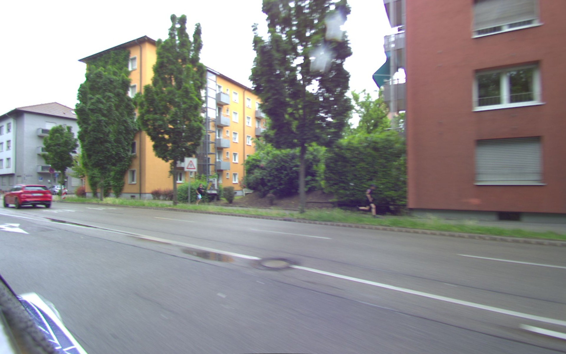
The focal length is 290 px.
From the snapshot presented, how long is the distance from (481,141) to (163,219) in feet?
44.2

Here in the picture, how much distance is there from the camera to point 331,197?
54.0 ft

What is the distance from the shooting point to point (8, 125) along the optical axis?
5035cm

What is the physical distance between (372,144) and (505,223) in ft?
18.7

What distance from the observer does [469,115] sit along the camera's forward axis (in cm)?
1123

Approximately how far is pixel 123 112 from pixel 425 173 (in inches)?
960

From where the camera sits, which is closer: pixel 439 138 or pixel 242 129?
pixel 439 138

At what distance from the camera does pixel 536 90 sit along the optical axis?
34.8 ft

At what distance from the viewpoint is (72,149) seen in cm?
2936

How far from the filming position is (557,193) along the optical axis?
9975 millimetres

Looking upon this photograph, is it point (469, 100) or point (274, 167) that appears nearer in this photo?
point (469, 100)

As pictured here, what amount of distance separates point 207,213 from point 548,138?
14664 millimetres

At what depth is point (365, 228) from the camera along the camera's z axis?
416 inches

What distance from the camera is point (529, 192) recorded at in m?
10.3

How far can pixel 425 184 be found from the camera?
39.0 feet

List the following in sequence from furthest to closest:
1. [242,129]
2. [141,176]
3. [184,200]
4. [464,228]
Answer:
[242,129] > [141,176] > [184,200] > [464,228]

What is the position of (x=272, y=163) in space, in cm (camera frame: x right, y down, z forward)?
(-37, -73, 1827)

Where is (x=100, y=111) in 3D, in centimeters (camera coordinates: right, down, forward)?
(-1404, -490, 2317)

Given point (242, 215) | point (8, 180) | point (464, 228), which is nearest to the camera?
point (464, 228)

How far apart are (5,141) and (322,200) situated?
202 ft

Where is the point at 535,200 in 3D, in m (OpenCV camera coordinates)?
(8.97, 0.82, 10.26)

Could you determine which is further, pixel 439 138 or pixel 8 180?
pixel 8 180

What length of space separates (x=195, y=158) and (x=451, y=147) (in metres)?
13.9
